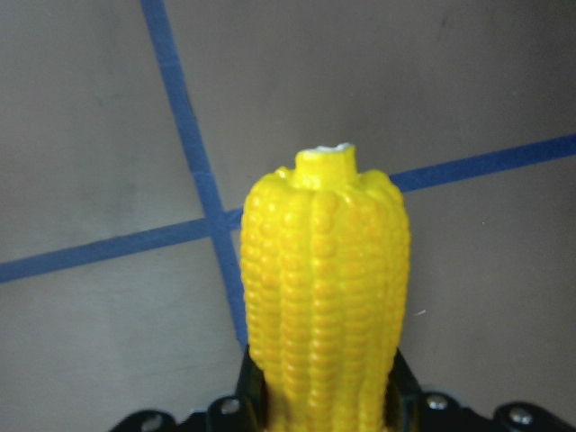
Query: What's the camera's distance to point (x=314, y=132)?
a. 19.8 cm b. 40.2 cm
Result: a. 19.8 cm
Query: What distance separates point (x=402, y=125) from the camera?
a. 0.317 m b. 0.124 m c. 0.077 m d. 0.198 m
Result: d. 0.198 m
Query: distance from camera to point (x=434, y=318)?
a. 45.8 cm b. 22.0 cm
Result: b. 22.0 cm
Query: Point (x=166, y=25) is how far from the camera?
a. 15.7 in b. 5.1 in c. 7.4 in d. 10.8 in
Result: c. 7.4 in
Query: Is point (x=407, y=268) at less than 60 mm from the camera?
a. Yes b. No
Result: b. No
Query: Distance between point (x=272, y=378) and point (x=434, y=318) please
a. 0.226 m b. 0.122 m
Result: b. 0.122 m
